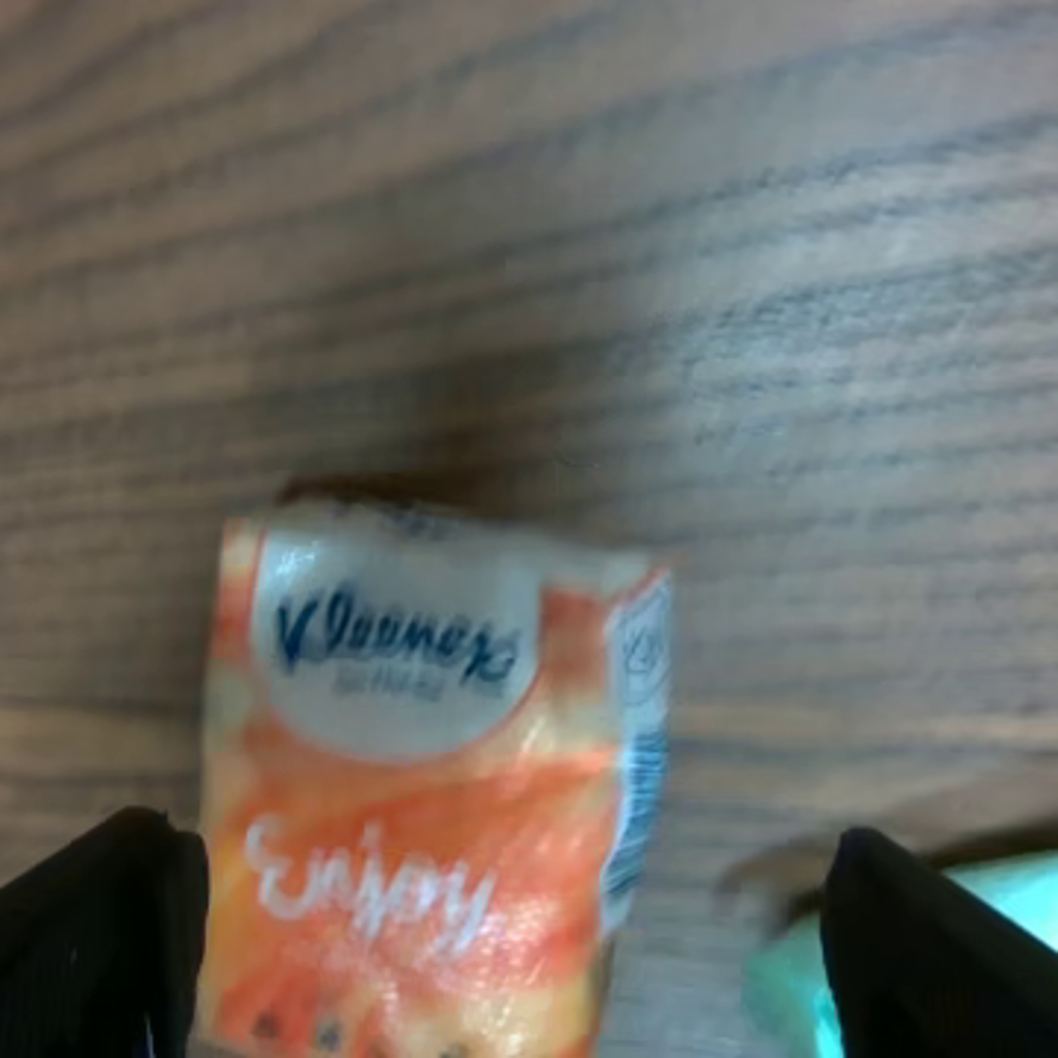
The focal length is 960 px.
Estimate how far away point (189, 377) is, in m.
0.144
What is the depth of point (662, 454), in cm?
14.0
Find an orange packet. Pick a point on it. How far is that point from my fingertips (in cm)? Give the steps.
Where the fingertips would meet: at (500, 870), depth ≈ 9.5 cm
Orange packet: at (436, 686), depth ≈ 11.6 cm
Ahead = object depth - fingertip depth = 11.6 - 9.5 = 2.1 cm
Right of the fingertips ≈ -0.8 cm
Down from the fingertips ≈ -1.5 cm
Straight-line distance = sqrt(ahead^2 + right^2 + down^2) = sqrt(2.1^2 + (-0.8)^2 + (-1.5)^2) = 2.7 cm
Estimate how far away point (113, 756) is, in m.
0.152
